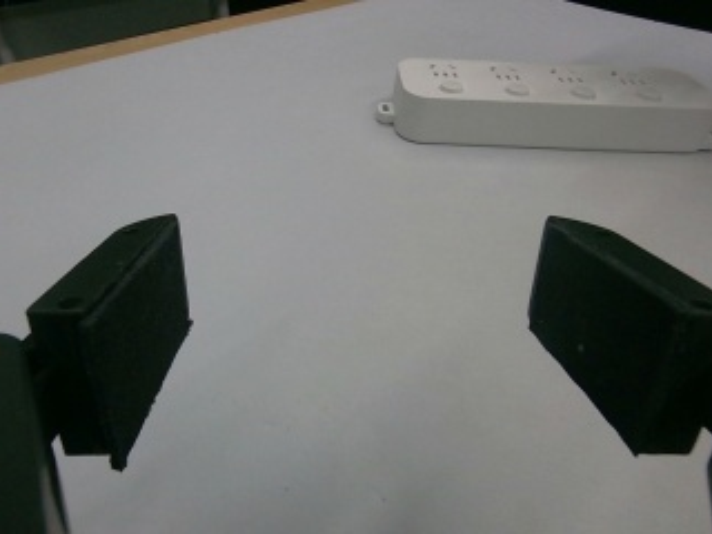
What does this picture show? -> It shows a view from between two open black gripper jaws over a mostly bare whitish table, with a white power strip near the far right.
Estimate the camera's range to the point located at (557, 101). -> About 311 millimetres from the camera.
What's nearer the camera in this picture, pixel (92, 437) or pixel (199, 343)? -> Pixel (92, 437).
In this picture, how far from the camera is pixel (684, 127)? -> It's roughly 322 millimetres from the lens.
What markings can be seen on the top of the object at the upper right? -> It has groups of small dark socket slots in a row, with a rounded button beside each group.
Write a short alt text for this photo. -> A white power strip lies on a pale tabletop beyond two dark gripper jaws.
